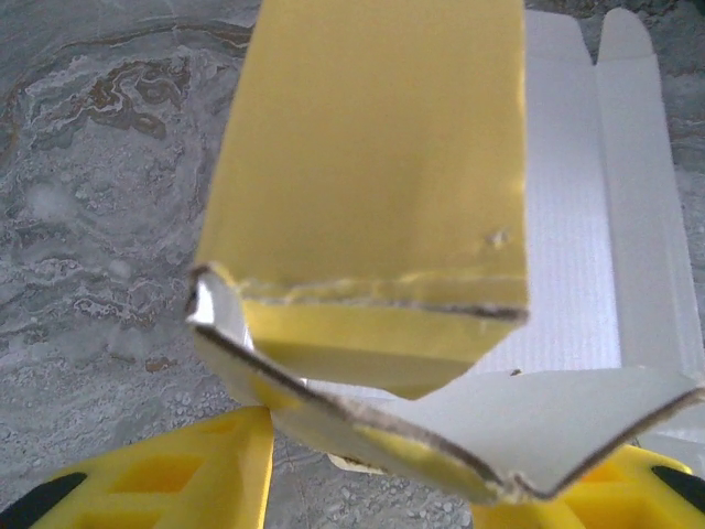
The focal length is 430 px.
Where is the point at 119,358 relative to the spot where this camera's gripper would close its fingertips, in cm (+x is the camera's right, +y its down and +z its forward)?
(-9.6, 0.2, 7.7)

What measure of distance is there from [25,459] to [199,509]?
0.147m

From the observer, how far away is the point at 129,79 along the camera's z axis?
0.215 m

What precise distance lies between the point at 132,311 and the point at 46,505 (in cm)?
13.1

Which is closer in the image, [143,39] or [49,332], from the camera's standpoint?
[49,332]

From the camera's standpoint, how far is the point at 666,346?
7.35 inches

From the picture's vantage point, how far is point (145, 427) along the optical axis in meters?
0.162

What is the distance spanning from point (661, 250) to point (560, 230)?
0.050 metres

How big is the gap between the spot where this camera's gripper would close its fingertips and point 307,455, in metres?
0.081

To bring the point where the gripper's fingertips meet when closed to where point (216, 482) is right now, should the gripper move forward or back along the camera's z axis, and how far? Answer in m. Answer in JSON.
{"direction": "back", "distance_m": 0.031}

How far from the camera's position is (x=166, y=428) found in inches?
6.41

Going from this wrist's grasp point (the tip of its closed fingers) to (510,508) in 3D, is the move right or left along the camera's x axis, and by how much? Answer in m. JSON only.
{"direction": "right", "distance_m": 0.022}

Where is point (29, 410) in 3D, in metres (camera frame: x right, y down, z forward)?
(-0.124, 0.055, 0.162)

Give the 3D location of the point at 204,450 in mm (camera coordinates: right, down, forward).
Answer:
(-25, 30, 71)

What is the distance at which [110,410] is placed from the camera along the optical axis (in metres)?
0.164

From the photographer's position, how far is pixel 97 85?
8.37 inches

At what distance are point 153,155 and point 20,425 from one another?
0.402 feet

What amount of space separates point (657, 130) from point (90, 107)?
0.289m

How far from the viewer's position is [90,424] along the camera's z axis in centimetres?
16.1

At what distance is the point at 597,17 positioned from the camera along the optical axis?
9.93 inches

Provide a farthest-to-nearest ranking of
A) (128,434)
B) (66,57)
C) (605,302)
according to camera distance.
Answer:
1. (66,57)
2. (605,302)
3. (128,434)

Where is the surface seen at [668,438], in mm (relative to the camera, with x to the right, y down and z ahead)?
(126, 70, 174)

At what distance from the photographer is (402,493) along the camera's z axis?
6.33 inches

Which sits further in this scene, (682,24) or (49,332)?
(682,24)

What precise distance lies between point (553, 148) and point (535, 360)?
10.9cm

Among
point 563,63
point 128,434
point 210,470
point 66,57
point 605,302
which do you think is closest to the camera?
point 210,470

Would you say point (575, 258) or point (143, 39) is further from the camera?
point (143, 39)
